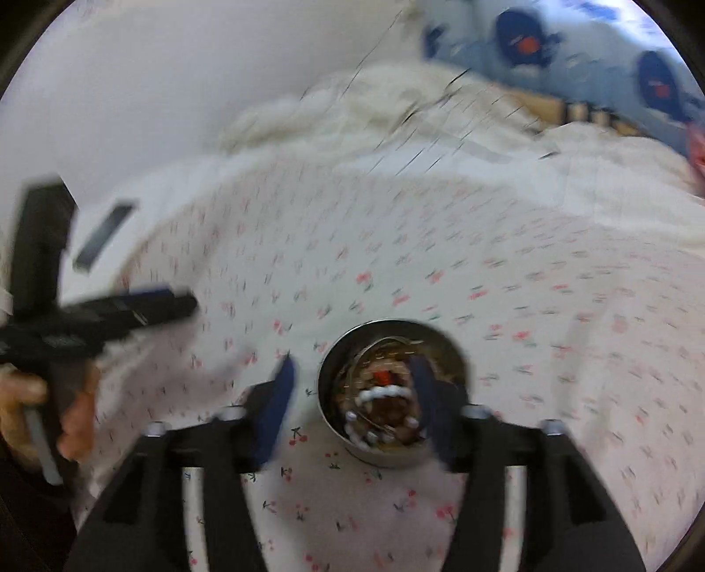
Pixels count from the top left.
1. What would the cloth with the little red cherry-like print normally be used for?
It is normally used to cover a bed.
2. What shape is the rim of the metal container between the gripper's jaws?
Round
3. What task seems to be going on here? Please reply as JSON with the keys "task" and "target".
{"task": "reaching with a gripper to grasp or pick from a bowl", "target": "metal bowl of beads and trinkets"}
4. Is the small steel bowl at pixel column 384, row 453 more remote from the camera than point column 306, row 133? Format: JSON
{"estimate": false}
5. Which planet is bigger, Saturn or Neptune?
Saturn
